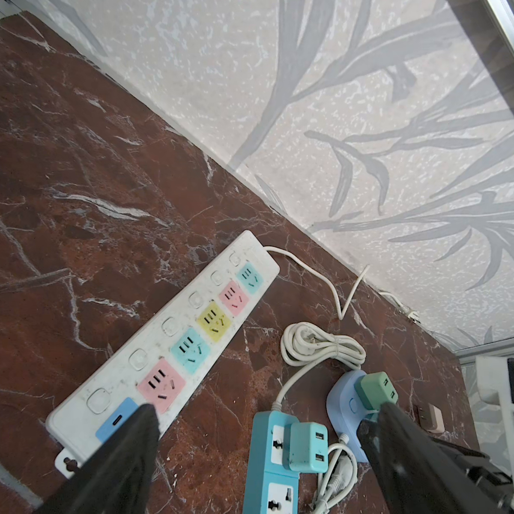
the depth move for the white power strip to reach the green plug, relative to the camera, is farther
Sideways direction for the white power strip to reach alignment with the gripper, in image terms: right.
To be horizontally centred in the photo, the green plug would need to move left.
